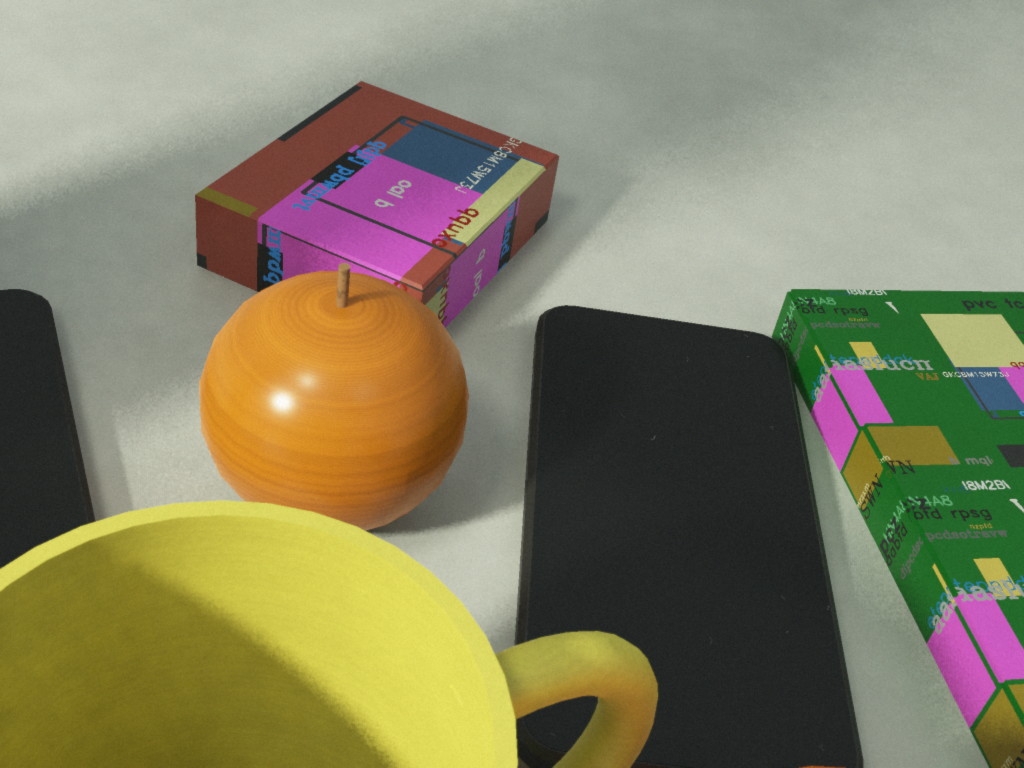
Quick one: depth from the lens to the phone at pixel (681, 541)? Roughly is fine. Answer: 30 centimetres
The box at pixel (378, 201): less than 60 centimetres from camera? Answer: yes
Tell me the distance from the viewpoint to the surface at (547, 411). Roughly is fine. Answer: 33 centimetres
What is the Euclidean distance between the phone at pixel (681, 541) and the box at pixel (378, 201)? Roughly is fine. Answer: 13 centimetres
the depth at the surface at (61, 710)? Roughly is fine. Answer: 20 centimetres
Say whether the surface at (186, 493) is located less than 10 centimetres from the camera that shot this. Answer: no
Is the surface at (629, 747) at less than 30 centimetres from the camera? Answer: yes
